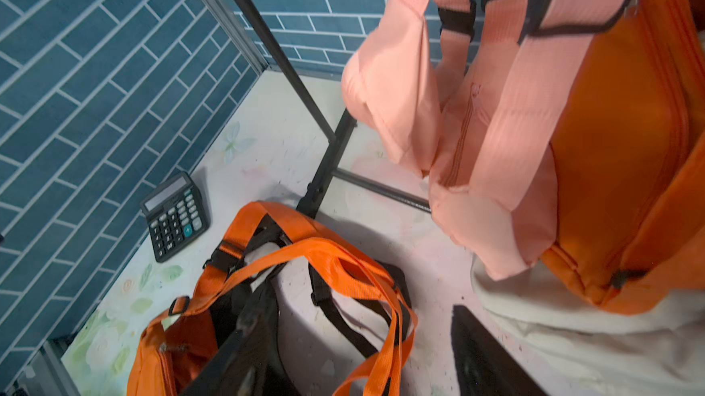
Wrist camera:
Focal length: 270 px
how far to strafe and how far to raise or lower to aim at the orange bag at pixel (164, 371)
Aiming the tool tip at the orange bag at pixel (164, 371) without moving forward requires 22.0 cm left and 25.6 cm down.
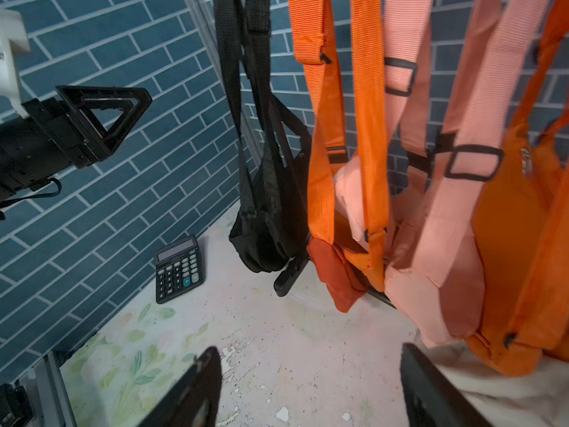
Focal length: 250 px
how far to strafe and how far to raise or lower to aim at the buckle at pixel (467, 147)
Aiming the tool tip at the buckle at pixel (467, 147) without moving forward requires 13.8 cm right and 3.9 cm up.
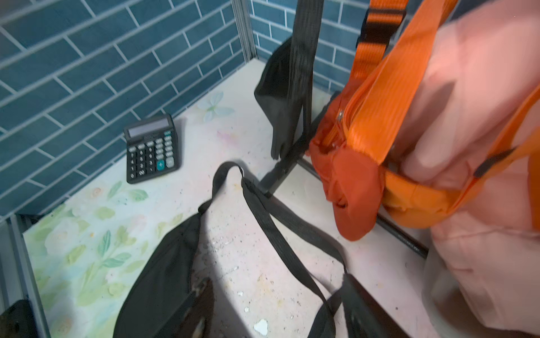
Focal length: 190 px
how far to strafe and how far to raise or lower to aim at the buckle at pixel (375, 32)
Aiming the tool tip at the buckle at pixel (375, 32) without moving forward requires 13.9 cm right and 13.5 cm up.
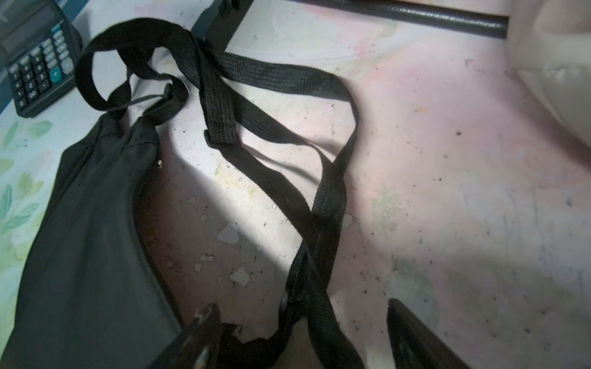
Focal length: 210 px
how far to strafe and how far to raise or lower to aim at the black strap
Aiming the tool tip at the black strap without moving forward requires 16.6 cm left and 12.4 cm up.
